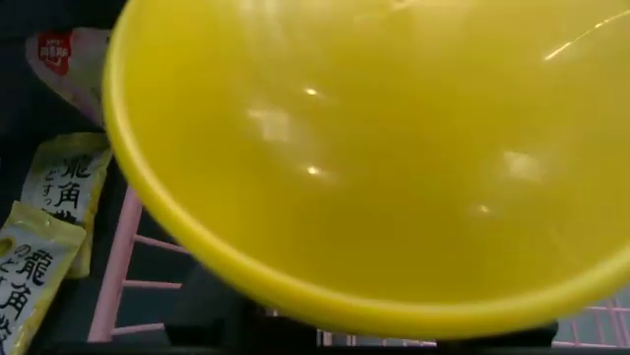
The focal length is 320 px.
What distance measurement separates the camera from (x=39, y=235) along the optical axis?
399mm

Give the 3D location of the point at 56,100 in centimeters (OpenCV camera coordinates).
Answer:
(-30.7, -9.5, 38.3)

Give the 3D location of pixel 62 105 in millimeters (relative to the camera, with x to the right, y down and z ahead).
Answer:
(-306, -91, 391)

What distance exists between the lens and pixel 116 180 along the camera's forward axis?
0.426 m

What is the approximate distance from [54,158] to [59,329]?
223 millimetres

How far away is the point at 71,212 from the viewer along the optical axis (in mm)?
404

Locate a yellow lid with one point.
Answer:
(395,157)

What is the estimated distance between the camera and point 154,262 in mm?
381

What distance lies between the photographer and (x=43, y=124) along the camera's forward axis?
42.8cm

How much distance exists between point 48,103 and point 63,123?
0.153 feet

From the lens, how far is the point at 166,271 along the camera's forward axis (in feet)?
1.227

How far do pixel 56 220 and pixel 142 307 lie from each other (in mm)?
162

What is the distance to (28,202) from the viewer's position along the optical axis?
427mm

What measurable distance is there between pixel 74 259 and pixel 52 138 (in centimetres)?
19.5

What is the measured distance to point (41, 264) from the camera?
0.380m
